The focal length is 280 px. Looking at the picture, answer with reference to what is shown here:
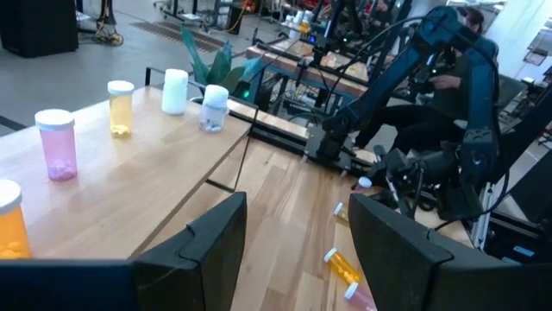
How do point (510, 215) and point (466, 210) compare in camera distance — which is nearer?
point (466, 210)

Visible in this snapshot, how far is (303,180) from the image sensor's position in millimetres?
642

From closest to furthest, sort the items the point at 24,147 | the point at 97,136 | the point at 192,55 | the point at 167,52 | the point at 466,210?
the point at 24,147
the point at 97,136
the point at 466,210
the point at 192,55
the point at 167,52

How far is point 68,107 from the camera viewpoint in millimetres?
2140

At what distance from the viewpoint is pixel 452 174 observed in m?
0.531

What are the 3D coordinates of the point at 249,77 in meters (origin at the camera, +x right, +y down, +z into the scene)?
(-0.062, -0.179, 0.621)

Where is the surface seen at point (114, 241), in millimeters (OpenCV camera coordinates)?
(-129, 66, 219)

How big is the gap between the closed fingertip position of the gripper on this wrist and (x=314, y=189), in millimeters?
521

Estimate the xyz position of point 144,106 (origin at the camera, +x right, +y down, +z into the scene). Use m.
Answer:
(-0.201, -0.077, 0.420)

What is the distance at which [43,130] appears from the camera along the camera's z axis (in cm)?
22.9

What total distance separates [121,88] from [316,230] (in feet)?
1.257

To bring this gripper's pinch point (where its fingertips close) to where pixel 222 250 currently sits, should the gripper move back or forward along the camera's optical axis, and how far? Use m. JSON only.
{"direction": "back", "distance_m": 0.038}

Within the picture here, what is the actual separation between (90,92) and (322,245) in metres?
2.699

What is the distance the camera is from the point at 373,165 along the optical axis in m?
0.723

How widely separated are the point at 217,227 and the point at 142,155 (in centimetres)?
28.4

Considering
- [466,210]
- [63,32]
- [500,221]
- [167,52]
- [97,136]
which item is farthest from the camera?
[167,52]

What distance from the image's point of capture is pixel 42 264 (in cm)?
3.4

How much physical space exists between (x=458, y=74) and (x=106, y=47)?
12.959 feet

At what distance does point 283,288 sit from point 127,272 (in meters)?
0.398

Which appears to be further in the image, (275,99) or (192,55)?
(275,99)

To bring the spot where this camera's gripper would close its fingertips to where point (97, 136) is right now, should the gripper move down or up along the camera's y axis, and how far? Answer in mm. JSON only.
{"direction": "up", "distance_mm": 45}

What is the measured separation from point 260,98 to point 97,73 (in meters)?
1.758

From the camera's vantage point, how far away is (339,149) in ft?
2.335

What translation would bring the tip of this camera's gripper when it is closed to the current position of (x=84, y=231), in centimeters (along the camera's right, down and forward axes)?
(-16.3, 3.9, 10.9)

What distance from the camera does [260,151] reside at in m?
0.700

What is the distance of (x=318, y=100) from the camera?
2.787m
